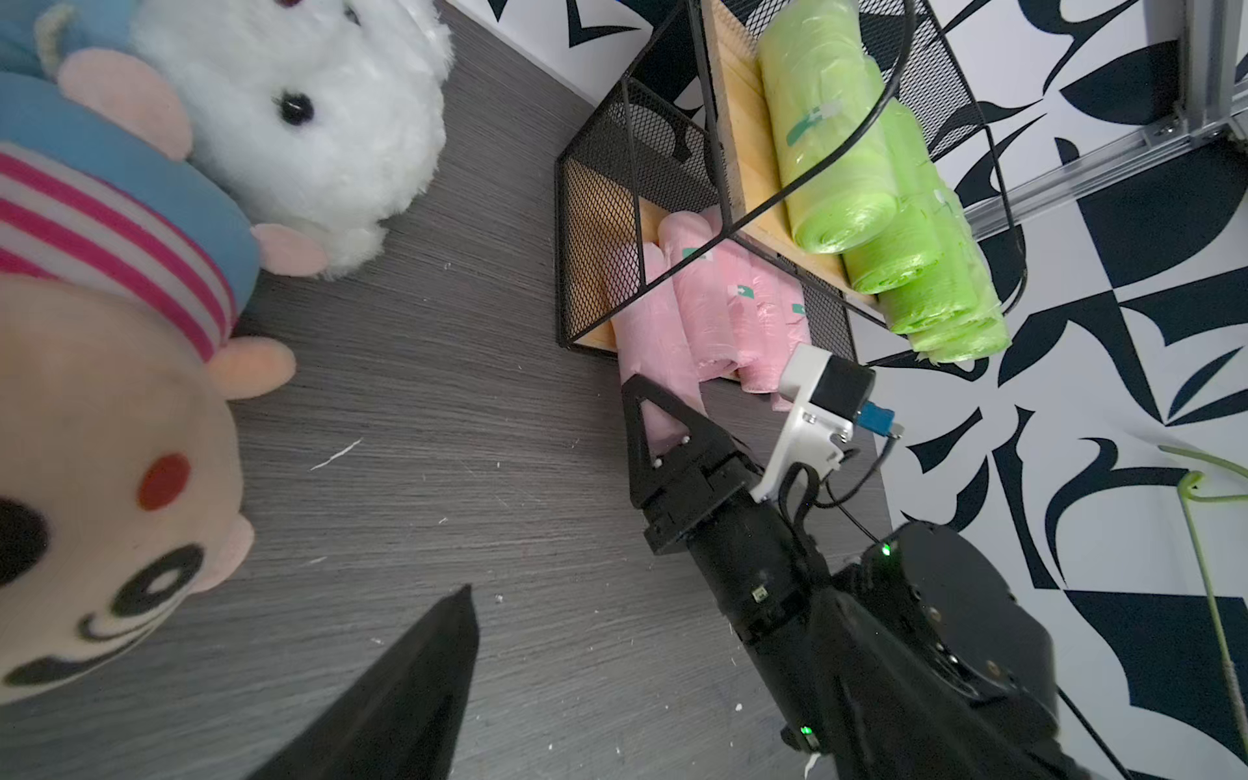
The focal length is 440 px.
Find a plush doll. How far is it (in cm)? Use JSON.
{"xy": [132, 250], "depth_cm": 13.5}
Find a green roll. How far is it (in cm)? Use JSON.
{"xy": [812, 60], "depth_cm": 23.9}
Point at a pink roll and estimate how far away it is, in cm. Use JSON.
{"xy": [682, 229], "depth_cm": 37.3}
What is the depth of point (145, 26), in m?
0.14
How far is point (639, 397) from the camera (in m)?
0.28
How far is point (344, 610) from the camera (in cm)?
20.3
